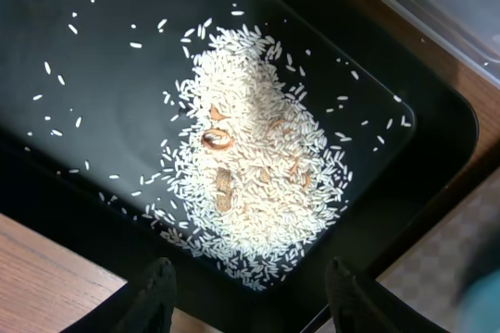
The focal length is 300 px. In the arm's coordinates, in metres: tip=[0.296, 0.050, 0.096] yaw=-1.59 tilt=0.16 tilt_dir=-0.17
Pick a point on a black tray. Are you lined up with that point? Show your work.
Black tray: pixel (25, 110)
Going straight down, the gripper lands at: (243, 173)
Error right in the image ≈ -0.134 m
Error up in the image ≈ 0.038 m
Image right, in the arm's axes = (cos(yaw), sin(yaw)) = (cos(-1.59), sin(-1.59)) = (-0.019, -1.000)
Image up, in the arm's axes = (-sin(yaw), cos(yaw)) = (1.000, -0.019)
Move = error right × image right + error up × image up = -0.134 × (-0.019, -1.000) + 0.038 × (1.000, -0.019) = (0.041, 0.133) m
Target = tip + move = (0.296, 0.050) + (0.041, 0.133) = (0.337, 0.183) m
Length of the move = √(0.041² + 0.133²) = 0.139 m
Lined up (within 0.02 m)? 0.139 ≥ 0.02, so no
